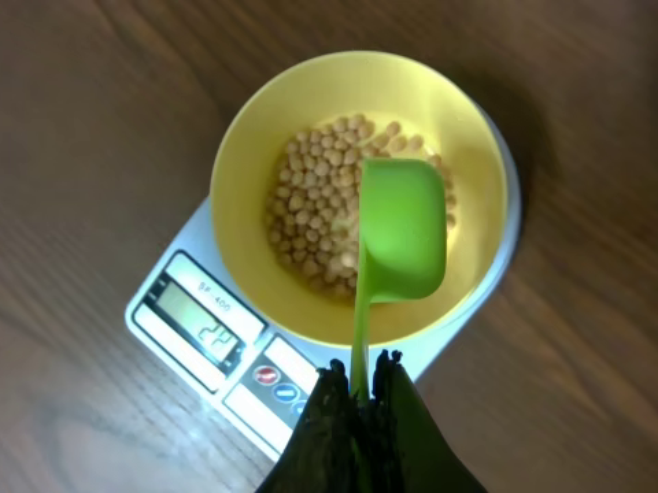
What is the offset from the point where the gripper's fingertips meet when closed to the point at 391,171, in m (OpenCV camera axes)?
(0.012, -0.053, 0.017)

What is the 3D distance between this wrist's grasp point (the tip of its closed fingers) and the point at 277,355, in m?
0.16

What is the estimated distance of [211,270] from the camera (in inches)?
9.91

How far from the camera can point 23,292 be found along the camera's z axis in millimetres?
295

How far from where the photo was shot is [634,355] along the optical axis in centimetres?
23.7

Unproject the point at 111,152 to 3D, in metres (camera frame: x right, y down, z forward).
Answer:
(-0.137, -0.059, 0.286)

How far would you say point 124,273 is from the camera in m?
0.28

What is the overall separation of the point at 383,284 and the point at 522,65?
203 mm

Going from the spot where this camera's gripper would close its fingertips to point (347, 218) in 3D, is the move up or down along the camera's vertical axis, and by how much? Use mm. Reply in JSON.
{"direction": "up", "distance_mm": 48}

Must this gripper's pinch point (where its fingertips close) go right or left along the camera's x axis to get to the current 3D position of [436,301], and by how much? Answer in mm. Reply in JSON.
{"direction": "right", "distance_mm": 41}

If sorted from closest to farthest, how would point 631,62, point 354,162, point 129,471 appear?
point 354,162 → point 631,62 → point 129,471

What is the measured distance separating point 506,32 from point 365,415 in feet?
0.82

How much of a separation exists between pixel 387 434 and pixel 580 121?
24.1 cm

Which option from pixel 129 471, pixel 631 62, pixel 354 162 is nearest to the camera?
pixel 354 162

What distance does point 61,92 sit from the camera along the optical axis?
29.2 centimetres

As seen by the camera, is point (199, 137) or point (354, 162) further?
point (199, 137)

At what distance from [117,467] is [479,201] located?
271 millimetres

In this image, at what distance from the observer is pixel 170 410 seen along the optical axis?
0.917ft

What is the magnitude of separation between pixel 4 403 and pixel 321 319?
24.2 centimetres

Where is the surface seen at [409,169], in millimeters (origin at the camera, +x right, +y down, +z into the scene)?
(21, -20, 113)

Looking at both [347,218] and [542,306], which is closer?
[347,218]

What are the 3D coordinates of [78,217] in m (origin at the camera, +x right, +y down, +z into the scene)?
(-0.159, -0.019, 0.289)

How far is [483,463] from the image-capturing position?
250 mm

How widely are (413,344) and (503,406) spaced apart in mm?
70

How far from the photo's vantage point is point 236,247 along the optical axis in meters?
0.20

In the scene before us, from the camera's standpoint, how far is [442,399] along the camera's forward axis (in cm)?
25.4

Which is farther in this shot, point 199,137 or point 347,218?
point 199,137
